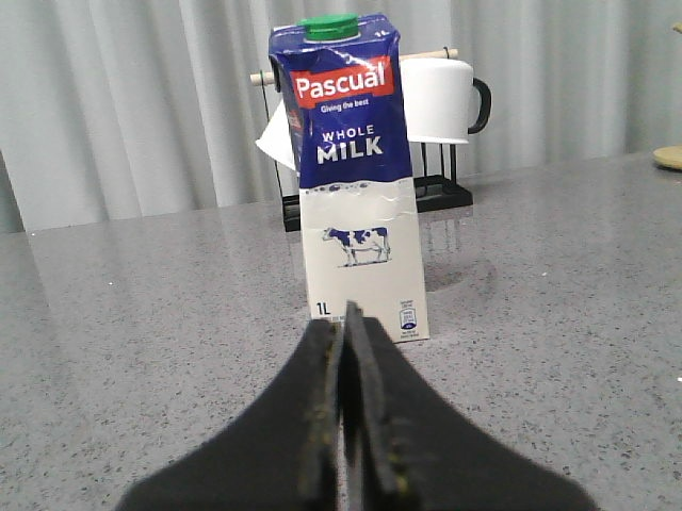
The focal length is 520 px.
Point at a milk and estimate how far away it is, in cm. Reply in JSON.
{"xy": [354, 181], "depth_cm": 30.1}
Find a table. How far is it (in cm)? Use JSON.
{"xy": [128, 319], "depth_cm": 43.1}
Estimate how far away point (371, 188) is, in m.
0.30
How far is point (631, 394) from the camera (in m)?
0.27
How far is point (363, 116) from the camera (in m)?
0.29
